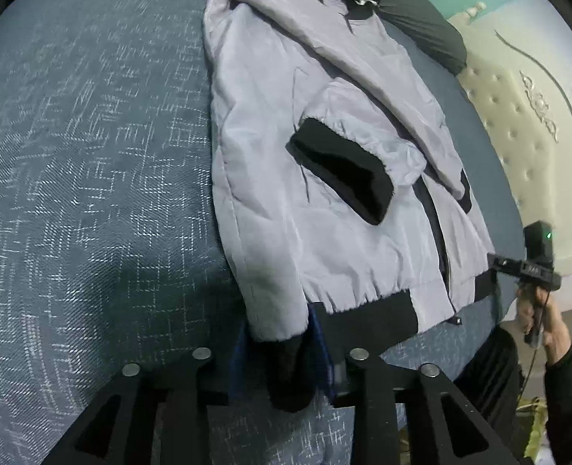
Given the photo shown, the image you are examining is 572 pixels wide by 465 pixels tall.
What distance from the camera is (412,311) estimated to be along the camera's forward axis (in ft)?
0.549

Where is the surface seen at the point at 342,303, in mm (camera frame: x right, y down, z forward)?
(35, 44, 142)

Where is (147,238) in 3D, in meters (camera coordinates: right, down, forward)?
(-0.066, 0.003, 0.102)

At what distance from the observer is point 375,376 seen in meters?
0.061

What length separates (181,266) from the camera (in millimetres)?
107

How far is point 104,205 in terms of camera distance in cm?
9.5

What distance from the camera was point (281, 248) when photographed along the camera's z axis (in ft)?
0.389

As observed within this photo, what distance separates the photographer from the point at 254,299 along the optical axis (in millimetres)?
112

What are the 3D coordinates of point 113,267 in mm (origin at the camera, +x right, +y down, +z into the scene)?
(-80, 15, 90)

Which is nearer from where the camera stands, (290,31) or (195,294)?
(195,294)

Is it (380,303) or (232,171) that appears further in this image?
(380,303)

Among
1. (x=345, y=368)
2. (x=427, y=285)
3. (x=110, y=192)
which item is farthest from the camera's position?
(x=427, y=285)

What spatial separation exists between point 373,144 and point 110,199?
0.651ft

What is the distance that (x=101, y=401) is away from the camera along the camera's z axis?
0.043 m

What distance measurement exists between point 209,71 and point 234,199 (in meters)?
0.118

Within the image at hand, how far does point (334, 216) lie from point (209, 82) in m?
0.131

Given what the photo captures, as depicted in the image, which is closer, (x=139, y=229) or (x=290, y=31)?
(x=139, y=229)

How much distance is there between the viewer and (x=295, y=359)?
106mm

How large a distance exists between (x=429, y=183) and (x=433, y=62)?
39.34 inches

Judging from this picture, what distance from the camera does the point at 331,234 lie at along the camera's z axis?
0.486 feet

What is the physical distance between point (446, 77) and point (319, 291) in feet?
3.843

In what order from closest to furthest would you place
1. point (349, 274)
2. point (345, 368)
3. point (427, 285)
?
point (345, 368)
point (349, 274)
point (427, 285)
